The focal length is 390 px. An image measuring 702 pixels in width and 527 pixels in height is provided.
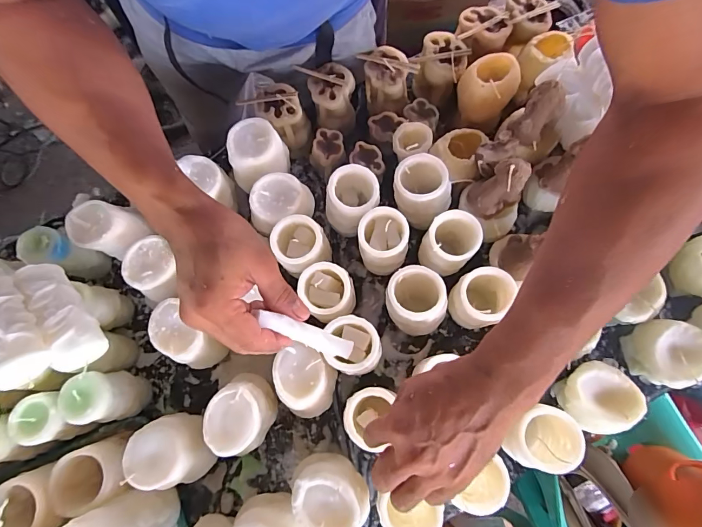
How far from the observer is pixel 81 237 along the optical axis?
0.455 m

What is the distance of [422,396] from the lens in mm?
304

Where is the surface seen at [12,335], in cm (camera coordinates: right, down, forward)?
(-30.9, 6.5, 35.4)

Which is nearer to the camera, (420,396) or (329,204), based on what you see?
(420,396)

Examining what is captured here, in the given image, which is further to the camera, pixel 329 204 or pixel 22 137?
pixel 22 137

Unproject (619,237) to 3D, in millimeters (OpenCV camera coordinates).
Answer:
(177, -17, 257)

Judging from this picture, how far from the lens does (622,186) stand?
0.257 meters

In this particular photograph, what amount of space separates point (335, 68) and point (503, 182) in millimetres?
279

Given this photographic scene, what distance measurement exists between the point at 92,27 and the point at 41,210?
4.086 ft

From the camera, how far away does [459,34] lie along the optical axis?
0.529 meters

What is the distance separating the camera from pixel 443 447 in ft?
0.948

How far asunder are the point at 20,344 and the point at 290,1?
39.3 centimetres

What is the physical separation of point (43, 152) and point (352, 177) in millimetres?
1406

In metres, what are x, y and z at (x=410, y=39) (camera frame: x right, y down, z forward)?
(0.183, -0.686, 1.191)

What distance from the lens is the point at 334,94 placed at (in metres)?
0.520

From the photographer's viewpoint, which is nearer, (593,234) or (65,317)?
(593,234)

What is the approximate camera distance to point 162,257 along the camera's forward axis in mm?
448

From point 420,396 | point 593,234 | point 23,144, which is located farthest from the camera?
point 23,144

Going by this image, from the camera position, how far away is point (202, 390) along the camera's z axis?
1.683 feet

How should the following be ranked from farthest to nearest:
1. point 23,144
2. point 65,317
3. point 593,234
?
point 23,144, point 65,317, point 593,234

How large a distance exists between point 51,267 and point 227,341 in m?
0.259

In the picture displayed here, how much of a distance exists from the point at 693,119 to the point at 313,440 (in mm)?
470

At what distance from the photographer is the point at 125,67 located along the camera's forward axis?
348 millimetres
